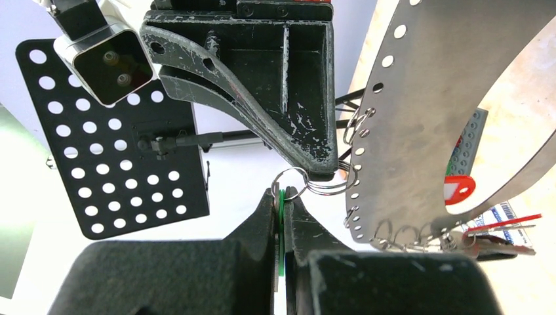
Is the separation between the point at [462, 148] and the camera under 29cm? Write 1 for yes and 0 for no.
0

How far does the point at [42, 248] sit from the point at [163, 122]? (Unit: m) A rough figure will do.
approximately 0.55m

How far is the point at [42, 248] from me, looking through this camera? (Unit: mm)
approximately 755mm

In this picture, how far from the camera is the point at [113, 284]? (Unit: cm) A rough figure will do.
approximately 3cm

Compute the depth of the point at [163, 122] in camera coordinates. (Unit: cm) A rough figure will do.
approximately 57cm

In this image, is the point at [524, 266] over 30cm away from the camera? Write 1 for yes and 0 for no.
1

